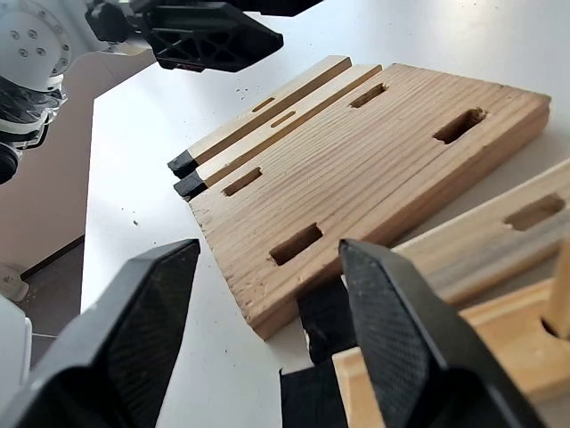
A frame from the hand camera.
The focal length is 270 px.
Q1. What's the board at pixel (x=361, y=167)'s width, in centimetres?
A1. 23.0 centimetres wide.

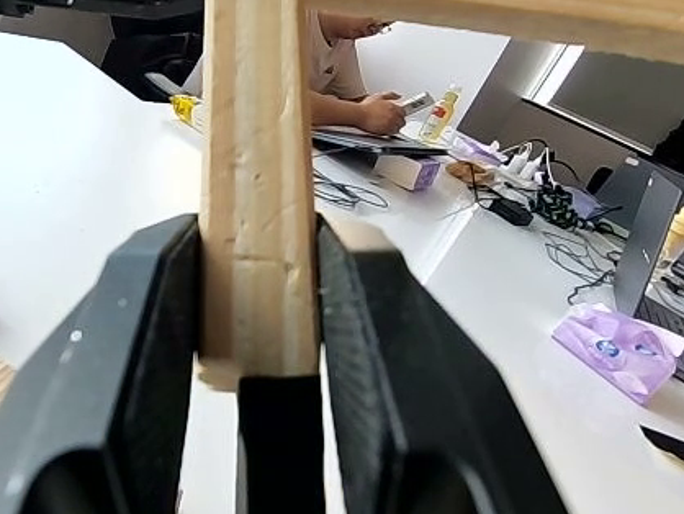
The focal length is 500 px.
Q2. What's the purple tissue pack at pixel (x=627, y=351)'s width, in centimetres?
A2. 8.0 centimetres wide.

